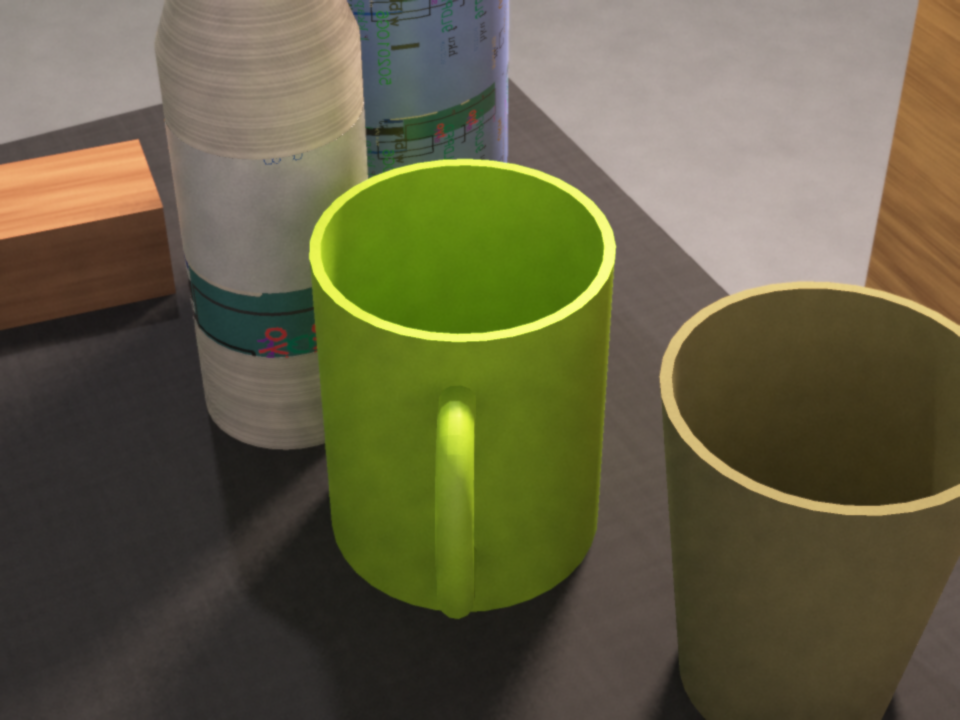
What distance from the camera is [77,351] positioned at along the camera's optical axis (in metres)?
0.589

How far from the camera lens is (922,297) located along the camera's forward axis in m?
0.995

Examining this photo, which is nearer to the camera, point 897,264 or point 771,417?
point 771,417

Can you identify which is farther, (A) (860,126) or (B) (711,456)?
(A) (860,126)

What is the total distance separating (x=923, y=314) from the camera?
43.2 cm

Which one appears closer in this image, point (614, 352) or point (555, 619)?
point (555, 619)

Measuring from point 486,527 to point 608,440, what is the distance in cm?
9.3

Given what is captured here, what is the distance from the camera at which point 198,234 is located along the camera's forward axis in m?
0.503

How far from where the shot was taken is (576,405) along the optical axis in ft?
1.514

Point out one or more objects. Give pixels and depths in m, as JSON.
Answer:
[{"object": "mug", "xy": [491, 385], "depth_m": 0.439}]

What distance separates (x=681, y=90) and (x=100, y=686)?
1624 millimetres

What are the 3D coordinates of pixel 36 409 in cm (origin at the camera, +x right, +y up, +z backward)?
(-15.2, -1.7, -56.6)

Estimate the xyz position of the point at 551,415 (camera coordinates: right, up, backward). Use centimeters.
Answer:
(2.0, -1.5, -45.5)

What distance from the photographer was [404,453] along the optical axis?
45.8cm

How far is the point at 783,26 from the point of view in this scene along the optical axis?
2.123 meters

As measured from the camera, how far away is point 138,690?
0.474 meters

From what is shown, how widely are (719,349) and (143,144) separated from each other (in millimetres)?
336

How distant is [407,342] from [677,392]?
7.1 cm
